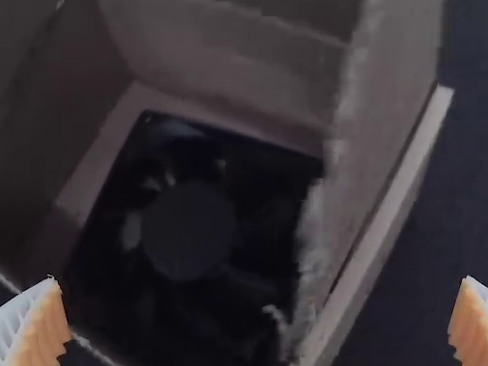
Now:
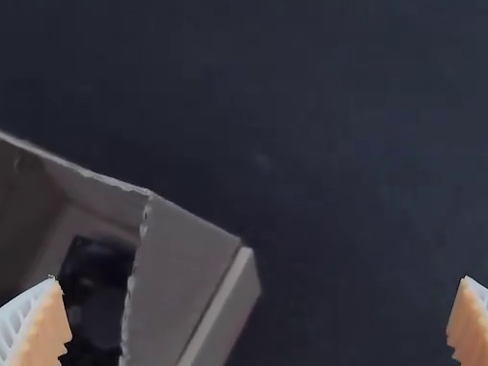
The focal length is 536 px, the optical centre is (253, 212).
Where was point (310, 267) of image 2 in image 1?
[471, 169]
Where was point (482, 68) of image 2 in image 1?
out of view
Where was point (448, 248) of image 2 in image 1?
out of view
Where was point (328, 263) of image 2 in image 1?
out of view
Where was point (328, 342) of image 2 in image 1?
out of view
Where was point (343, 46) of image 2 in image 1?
out of view
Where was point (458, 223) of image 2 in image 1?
out of view
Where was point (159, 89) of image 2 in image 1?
out of view
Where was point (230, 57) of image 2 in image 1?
out of view
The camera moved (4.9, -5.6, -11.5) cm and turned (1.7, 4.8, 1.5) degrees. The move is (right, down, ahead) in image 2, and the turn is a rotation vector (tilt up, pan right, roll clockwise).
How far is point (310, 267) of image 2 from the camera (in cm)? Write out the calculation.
Match in image 1: (471, 169)
Lens distortion: too large to triangulate
Estimated depth ≈ 37.4 cm
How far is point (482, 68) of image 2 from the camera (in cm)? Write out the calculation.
Match in image 1: out of view, so can't triangulate
Estimated depth ≈ 44.0 cm
